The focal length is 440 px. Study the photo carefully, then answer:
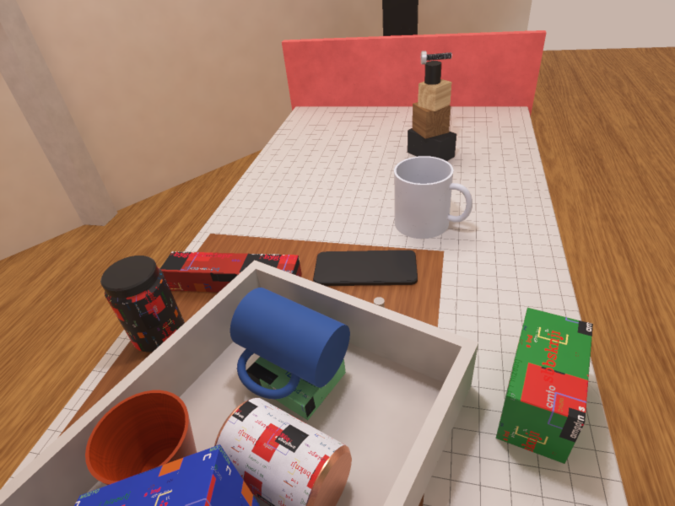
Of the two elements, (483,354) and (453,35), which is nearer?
(483,354)

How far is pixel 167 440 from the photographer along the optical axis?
0.461 metres

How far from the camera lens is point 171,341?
491 mm

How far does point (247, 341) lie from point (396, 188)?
13.67 inches

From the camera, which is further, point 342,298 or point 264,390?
point 342,298

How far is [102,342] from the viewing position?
180.7 cm

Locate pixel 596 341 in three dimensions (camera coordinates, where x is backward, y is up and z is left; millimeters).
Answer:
(-1600, -317, -934)

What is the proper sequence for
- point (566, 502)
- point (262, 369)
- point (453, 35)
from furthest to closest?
point (453, 35), point (262, 369), point (566, 502)

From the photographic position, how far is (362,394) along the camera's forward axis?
1.643ft

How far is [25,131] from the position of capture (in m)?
2.156

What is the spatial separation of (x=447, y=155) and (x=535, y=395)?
59.7cm

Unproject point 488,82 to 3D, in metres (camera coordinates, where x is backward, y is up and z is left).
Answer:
(-1.072, 0.412, -0.365)

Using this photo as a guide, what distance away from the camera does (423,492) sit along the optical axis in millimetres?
415

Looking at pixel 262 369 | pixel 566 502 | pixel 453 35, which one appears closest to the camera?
pixel 566 502

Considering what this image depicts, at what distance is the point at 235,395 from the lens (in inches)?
20.27

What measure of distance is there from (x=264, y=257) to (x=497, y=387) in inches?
13.97

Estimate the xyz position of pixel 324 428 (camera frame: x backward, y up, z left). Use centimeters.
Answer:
(-47.2, -18.7, 1.4)

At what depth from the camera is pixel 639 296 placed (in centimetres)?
174.6

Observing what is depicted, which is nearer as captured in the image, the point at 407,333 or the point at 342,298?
the point at 407,333

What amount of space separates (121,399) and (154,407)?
0.126 feet

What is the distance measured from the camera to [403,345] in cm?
50.2

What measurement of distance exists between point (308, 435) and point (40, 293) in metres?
2.180

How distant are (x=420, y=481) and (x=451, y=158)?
2.232 feet
